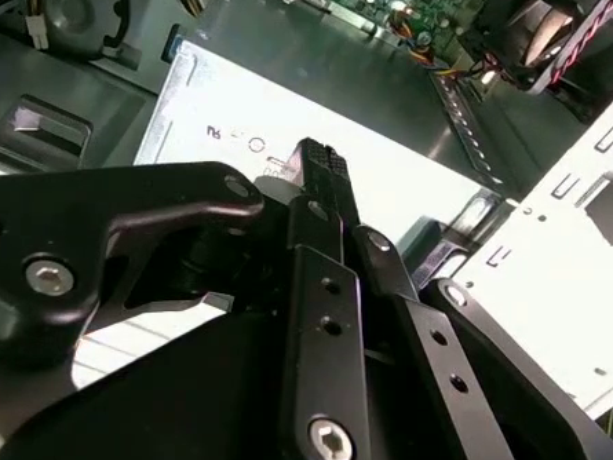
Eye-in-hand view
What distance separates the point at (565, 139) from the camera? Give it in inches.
8.7

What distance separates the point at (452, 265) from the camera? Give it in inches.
9.0

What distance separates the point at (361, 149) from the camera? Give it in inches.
8.3

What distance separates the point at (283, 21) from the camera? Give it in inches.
10.3

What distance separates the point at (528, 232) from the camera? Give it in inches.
8.4

